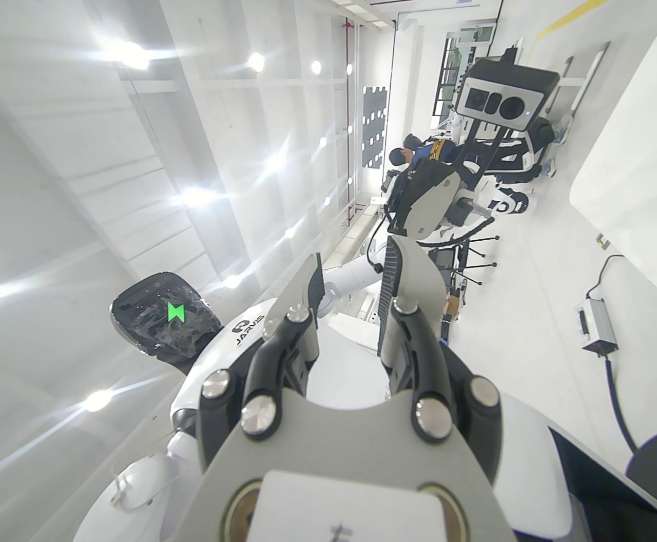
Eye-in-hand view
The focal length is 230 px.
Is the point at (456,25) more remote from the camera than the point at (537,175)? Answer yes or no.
Yes.
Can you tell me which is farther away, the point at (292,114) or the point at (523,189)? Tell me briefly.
The point at (292,114).
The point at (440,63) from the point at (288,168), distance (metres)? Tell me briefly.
Best guess: 5.20 m.
